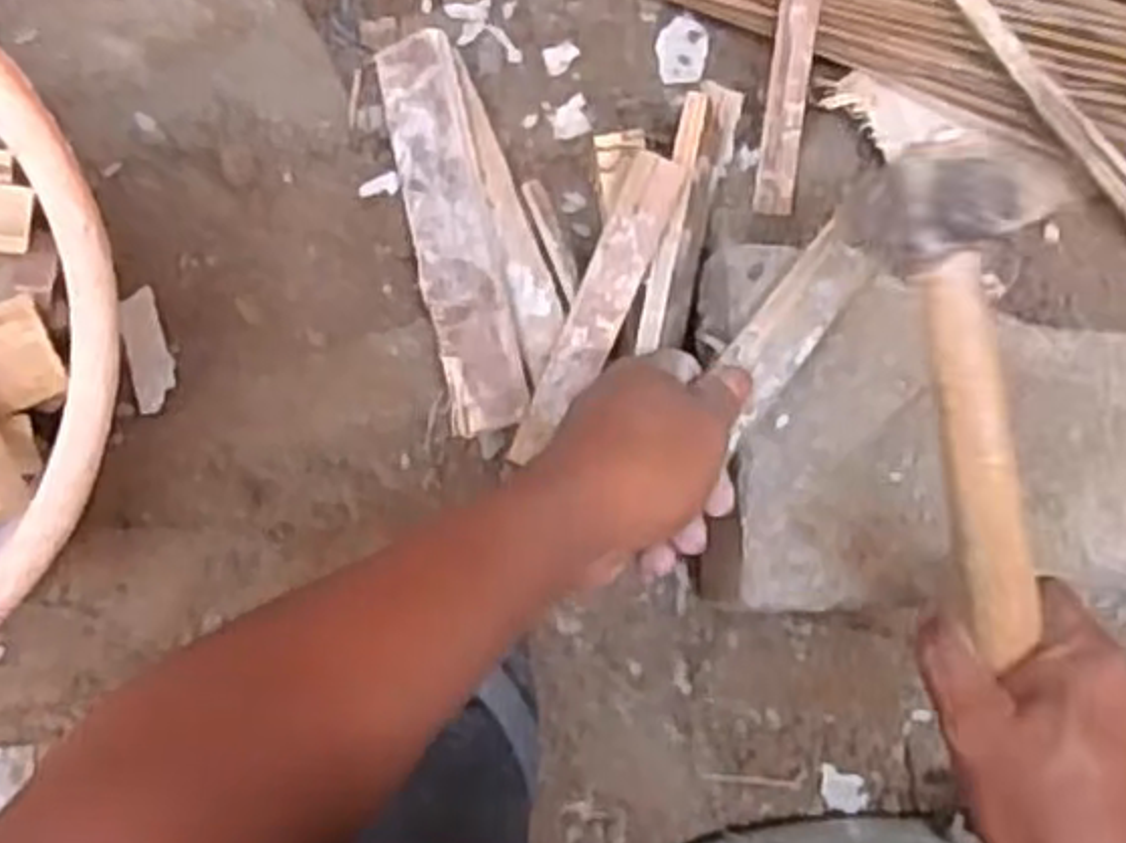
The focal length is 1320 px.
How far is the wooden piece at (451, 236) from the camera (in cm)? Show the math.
Endpoints: (410, 35), (500, 438)
Physical span ≈ 20.2 cm
Apparent span = √((500 − 410)² + (438 − 35)²) = 413 px
Depth = focal length × physical span / apparent span = 1320 × 20.2 / 413 = 64.6 cm
